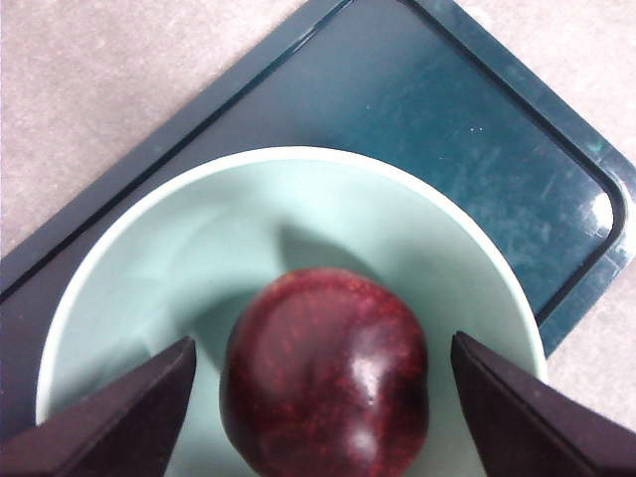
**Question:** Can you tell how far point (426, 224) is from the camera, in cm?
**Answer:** 12.6 cm

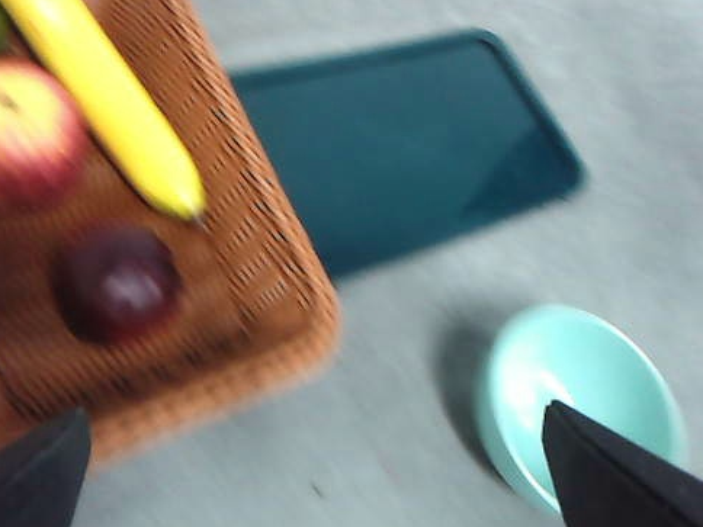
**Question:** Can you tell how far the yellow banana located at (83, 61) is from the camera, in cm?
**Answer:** 35.7 cm

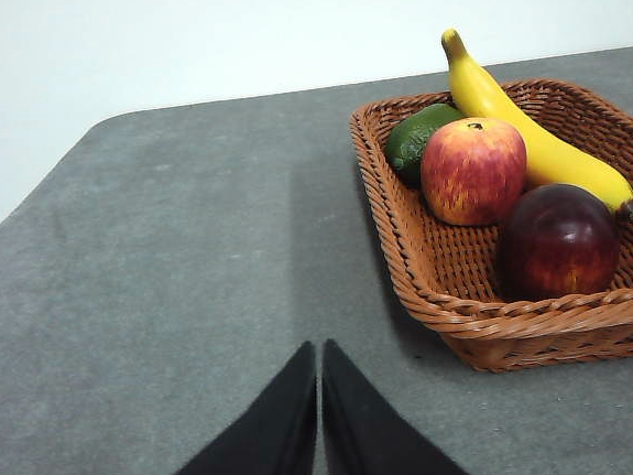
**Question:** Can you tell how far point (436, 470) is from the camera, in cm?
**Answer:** 7.1 cm

